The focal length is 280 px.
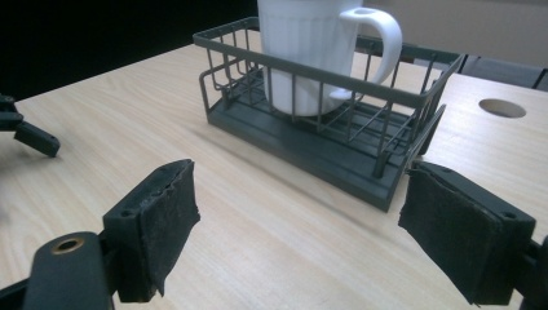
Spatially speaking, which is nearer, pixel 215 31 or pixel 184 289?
pixel 184 289

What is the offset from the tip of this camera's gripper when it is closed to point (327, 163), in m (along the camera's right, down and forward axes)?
(0.040, 0.001, 0.143)

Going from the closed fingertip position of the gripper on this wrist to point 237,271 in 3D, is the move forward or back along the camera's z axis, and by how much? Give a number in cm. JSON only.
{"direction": "forward", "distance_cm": 8.2}

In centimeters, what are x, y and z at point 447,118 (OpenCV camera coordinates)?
(21.0, -4.4, 33.7)

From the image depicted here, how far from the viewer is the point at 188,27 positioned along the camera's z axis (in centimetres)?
107.2

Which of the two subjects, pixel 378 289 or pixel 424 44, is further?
pixel 424 44

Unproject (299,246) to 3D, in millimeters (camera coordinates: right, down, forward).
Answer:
(19, 68, 209)

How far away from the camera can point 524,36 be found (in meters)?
1.20

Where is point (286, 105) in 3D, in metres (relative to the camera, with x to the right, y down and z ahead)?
(0.011, -0.045, 0.253)

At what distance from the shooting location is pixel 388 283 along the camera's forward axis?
185mm

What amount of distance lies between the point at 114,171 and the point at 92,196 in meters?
0.04

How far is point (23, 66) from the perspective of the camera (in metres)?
0.70

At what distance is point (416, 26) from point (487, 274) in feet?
5.45

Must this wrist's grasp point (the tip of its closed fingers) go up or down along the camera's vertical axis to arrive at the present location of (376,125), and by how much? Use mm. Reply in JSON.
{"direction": "up", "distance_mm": 34}

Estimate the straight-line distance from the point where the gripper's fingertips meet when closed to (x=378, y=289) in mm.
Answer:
122

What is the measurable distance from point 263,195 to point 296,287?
86mm

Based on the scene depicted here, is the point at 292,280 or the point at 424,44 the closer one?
the point at 292,280

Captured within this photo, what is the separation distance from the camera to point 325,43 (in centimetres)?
21.2

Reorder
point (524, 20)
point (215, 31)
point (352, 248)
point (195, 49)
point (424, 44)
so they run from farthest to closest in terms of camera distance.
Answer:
point (424, 44), point (524, 20), point (195, 49), point (215, 31), point (352, 248)

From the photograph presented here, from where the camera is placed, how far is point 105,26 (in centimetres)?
82.9

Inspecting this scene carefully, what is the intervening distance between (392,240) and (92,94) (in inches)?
17.59

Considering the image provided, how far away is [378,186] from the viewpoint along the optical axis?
0.758ft

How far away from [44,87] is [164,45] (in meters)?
0.41

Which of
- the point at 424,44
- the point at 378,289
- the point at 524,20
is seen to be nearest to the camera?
the point at 378,289

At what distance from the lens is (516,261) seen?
65mm

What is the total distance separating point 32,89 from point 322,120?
2.733 feet

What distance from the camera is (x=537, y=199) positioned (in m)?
0.24
